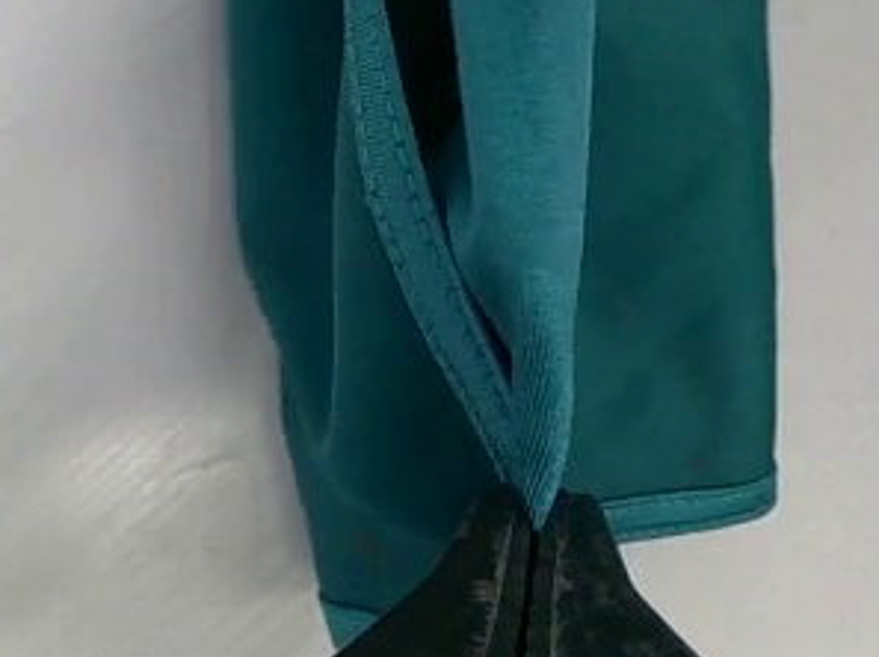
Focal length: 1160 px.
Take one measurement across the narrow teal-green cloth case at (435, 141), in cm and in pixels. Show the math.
Physical size ≈ 8.9 cm
Endpoints: (235, 149), (768, 128)
Size in the image = sqrt((768 - 235)^2 + (149 - 128)^2) = 533 px
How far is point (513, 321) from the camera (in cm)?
14.0
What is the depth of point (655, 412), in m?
0.20
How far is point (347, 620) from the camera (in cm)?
19.2
